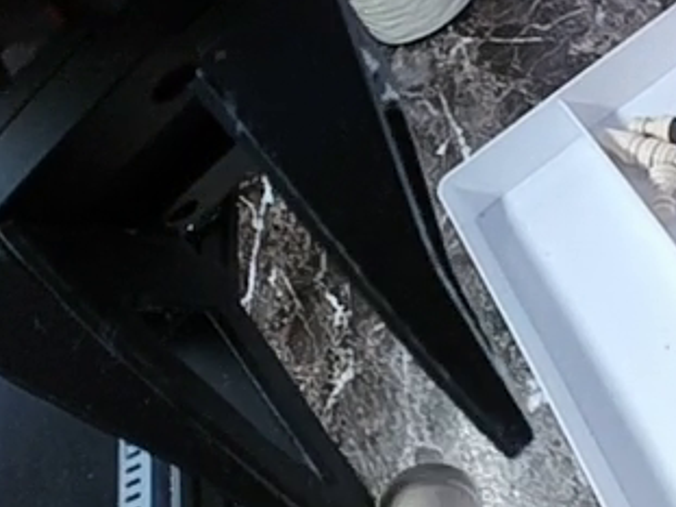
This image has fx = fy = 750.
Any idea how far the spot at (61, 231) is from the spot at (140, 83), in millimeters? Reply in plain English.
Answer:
The distance of the spot at (61, 231) from the spot at (140, 83) is about 31 millimeters.
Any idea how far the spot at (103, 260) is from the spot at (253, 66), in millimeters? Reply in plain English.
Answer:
The distance of the spot at (103, 260) from the spot at (253, 66) is about 46 millimeters.
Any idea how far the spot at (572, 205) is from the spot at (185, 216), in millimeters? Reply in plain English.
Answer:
The distance of the spot at (572, 205) from the spot at (185, 216) is about 268 millimeters.
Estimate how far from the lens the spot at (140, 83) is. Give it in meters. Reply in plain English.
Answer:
The range from the camera to the spot at (140, 83) is 0.100 meters.
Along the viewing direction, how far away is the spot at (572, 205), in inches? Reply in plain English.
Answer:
The spot at (572, 205) appears at a camera distance of 14.6 inches.
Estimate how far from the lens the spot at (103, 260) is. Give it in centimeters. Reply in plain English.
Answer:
The distance between the lens and the spot at (103, 260) is 12.1 centimeters.
